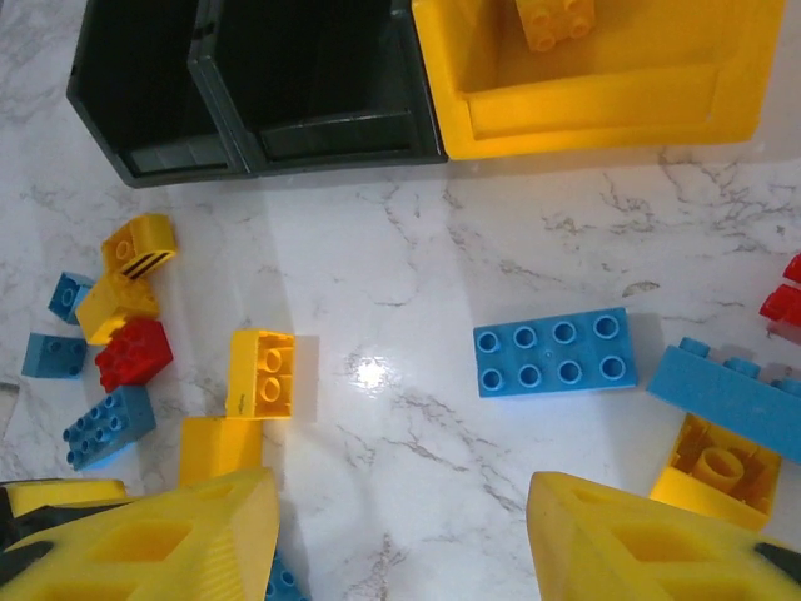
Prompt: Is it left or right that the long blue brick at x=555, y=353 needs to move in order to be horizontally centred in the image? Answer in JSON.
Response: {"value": "left"}

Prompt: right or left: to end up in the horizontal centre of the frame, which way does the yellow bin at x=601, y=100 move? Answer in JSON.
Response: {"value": "left"}

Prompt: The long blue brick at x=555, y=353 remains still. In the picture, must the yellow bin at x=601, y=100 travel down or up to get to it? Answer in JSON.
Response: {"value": "down"}

